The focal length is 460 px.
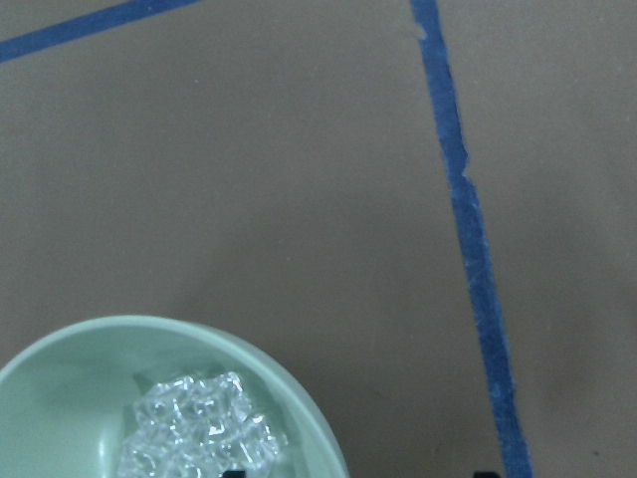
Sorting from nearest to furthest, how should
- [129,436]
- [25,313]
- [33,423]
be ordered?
[33,423] → [129,436] → [25,313]

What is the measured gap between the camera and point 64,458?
172 millimetres

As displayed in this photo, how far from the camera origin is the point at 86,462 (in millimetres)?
178

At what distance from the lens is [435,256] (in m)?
0.176

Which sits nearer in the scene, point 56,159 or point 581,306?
point 581,306

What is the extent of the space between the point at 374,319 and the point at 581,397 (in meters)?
0.079

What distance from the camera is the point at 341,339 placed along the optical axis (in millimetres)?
181

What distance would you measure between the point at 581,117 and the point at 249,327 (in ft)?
0.494

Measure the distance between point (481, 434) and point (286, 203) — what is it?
115 mm

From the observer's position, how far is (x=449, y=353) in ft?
0.571

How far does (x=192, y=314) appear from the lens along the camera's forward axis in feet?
0.635

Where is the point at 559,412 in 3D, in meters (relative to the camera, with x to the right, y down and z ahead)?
(0.087, 0.063, 0.166)

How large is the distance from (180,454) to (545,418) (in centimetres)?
13.8

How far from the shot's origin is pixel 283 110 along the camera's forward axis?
19.0cm

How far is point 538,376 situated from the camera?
16.8 cm

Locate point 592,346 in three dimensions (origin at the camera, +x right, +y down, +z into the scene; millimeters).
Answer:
(98, 39, 165)

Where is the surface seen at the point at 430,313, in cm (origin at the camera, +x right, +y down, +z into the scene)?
(4.2, 2.9, 17.6)

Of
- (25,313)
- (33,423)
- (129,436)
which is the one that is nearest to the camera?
(33,423)

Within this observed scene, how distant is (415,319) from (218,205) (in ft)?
0.304

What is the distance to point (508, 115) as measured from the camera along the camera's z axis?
0.571ft

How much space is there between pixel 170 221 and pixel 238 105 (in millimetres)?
57

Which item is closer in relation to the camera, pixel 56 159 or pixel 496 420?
pixel 496 420
